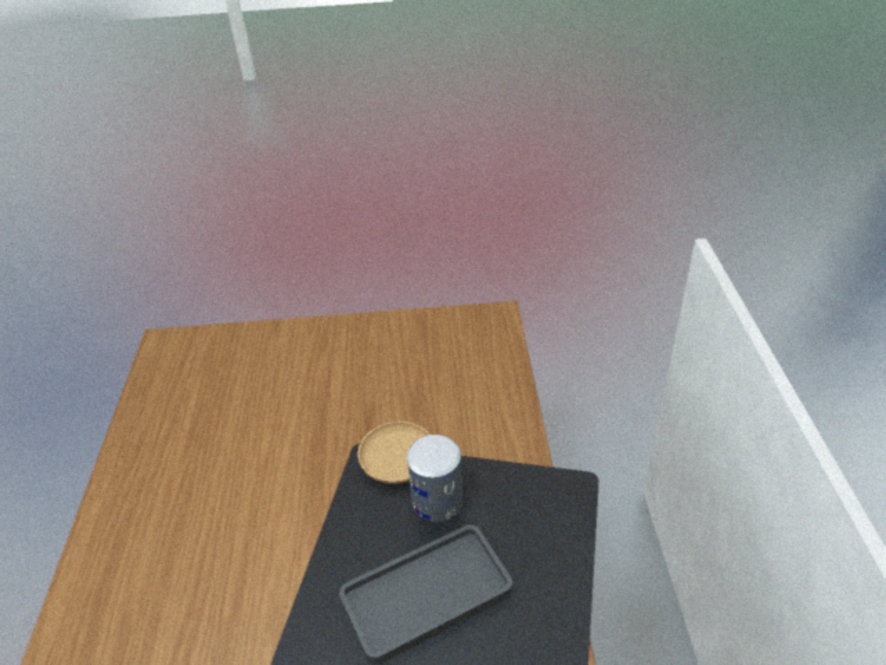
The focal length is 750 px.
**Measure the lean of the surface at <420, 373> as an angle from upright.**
90°.

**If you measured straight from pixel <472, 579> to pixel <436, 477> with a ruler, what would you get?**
14cm.

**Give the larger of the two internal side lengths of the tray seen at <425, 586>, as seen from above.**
20cm.

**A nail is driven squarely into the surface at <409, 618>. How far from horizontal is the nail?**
90°.

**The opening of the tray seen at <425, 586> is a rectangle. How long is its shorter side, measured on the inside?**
10cm.

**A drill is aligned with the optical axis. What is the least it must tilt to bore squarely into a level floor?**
49°.

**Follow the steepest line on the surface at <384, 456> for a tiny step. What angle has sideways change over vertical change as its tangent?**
90°.

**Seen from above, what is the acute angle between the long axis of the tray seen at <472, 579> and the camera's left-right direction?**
27°.

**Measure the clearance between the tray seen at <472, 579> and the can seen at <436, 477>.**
3cm.

